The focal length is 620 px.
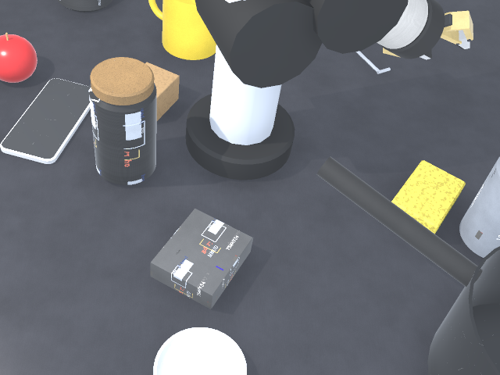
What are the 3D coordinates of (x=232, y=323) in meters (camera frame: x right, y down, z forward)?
(-0.018, 0.136, 0.619)

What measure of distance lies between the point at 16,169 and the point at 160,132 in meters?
0.178

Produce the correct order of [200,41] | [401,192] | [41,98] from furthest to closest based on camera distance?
[200,41] → [41,98] → [401,192]

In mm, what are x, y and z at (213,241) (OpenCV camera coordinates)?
(-38, 57, 649)

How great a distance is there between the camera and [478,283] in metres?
0.616

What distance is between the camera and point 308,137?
0.815 meters

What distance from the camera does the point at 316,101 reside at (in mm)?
865

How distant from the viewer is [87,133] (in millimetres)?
772

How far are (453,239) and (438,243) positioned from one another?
0.180 meters

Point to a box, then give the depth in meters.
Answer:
(201,258), 0.634 meters

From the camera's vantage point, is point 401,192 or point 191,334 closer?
point 191,334

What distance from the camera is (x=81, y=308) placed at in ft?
2.001

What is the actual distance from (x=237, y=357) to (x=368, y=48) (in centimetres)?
57.2

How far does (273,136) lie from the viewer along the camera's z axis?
756 mm

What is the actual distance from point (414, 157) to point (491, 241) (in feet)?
0.559

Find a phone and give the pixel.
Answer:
[48, 122]

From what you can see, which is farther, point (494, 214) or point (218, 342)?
point (494, 214)

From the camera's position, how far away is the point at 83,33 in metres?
0.905

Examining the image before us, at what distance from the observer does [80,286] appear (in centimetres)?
62.6
